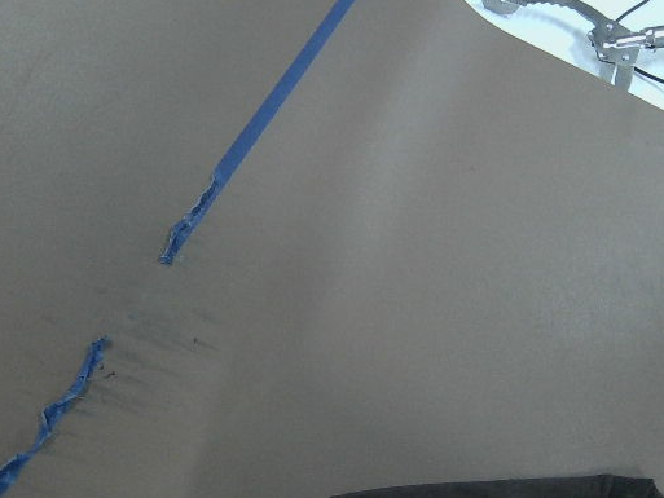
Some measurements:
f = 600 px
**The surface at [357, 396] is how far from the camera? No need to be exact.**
The camera is 29 cm from the surface at [357, 396].

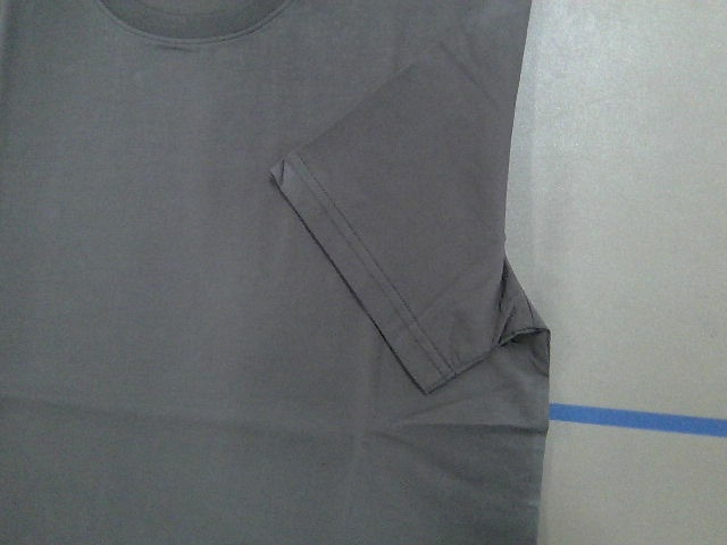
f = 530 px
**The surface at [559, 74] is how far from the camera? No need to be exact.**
The camera is 33 cm from the surface at [559, 74].

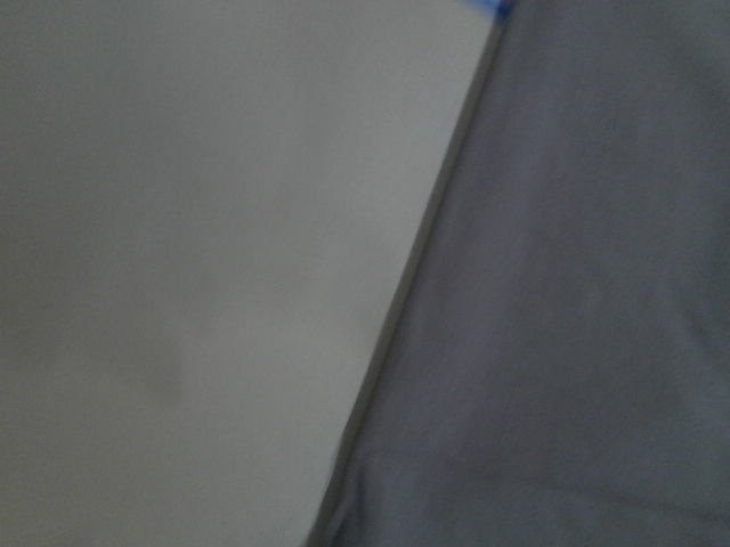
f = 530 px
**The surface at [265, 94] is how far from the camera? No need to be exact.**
The camera is 22 cm from the surface at [265, 94].

